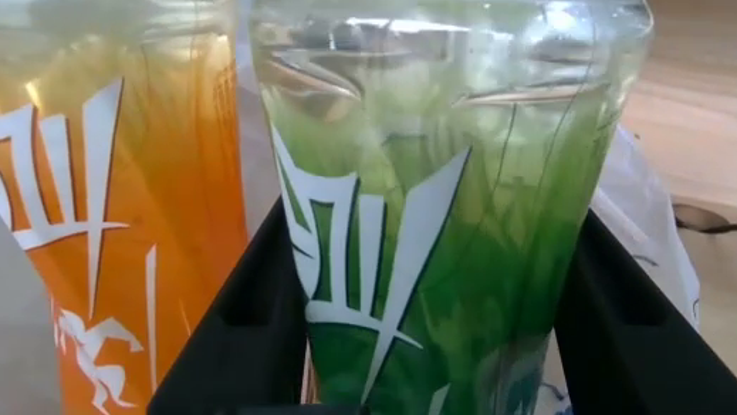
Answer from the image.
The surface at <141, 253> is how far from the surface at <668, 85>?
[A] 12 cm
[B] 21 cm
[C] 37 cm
[C] 37 cm
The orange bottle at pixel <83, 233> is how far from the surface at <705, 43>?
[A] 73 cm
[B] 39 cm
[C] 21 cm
[B] 39 cm
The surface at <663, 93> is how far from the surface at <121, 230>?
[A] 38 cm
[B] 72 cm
[A] 38 cm
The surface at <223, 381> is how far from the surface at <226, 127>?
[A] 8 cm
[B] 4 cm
[A] 8 cm
